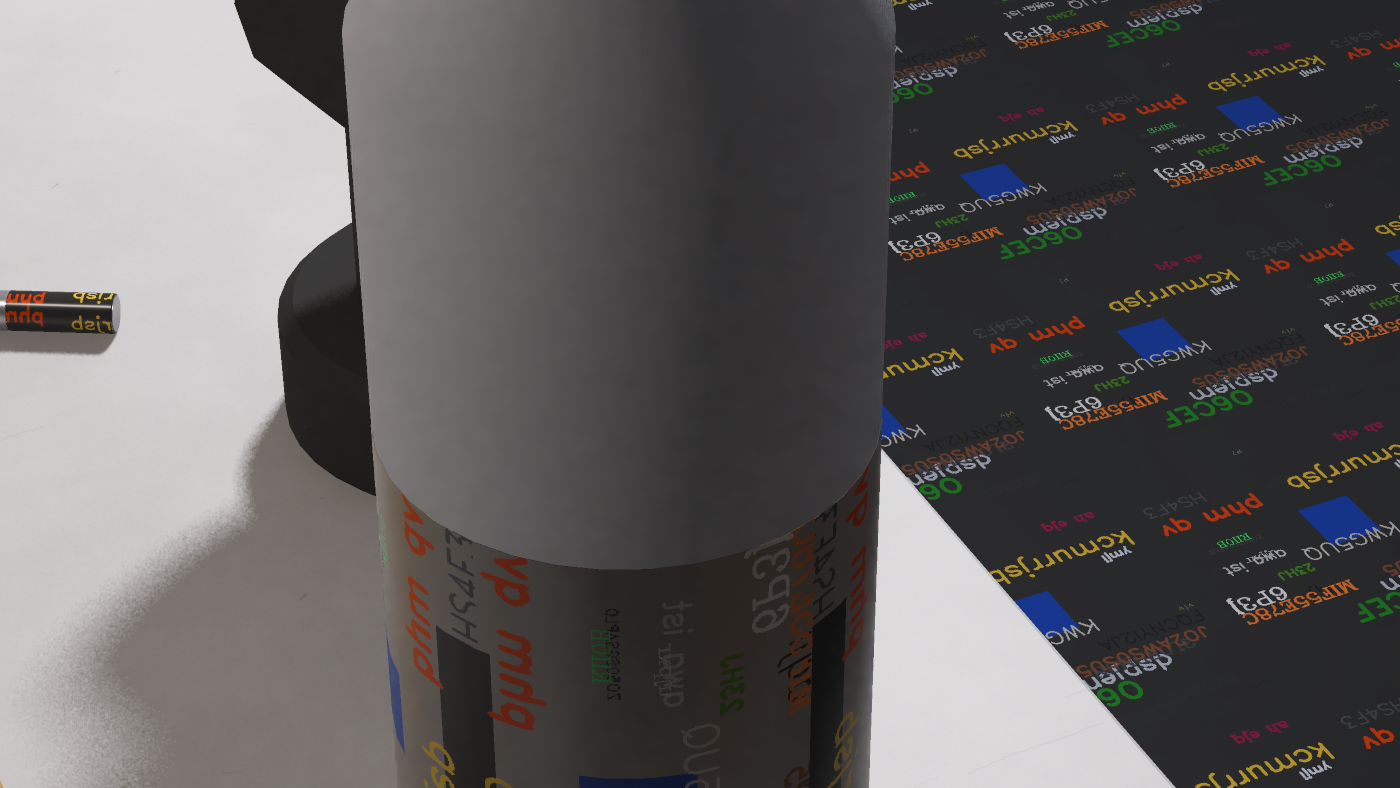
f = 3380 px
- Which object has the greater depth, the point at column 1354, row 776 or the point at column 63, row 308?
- the point at column 1354, row 776
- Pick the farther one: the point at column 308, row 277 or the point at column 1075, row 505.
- the point at column 1075, row 505
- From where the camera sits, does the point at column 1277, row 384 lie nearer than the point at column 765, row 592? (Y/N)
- N
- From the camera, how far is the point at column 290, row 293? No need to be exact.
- 826 mm
